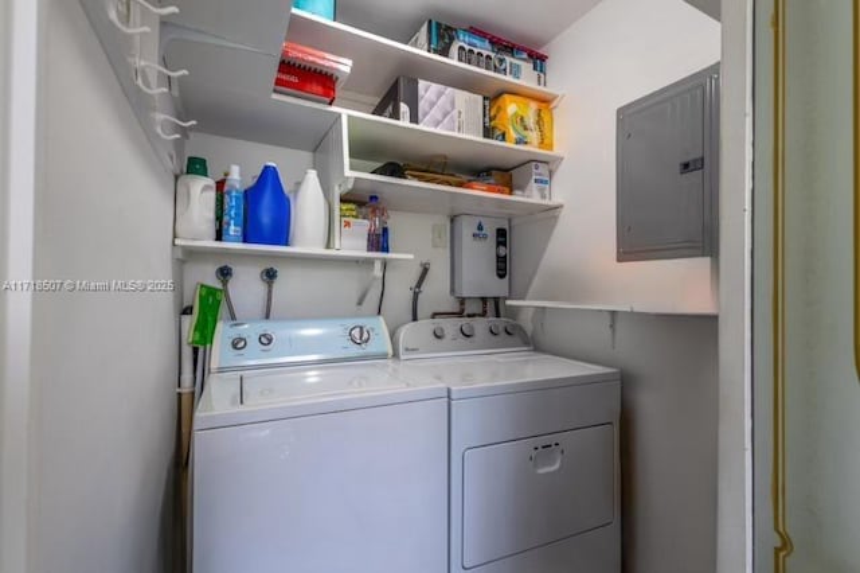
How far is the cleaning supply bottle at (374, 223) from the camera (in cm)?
178.6
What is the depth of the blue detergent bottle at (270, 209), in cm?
147.3
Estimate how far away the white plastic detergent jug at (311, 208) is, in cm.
151.7
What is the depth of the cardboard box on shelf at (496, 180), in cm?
201.2
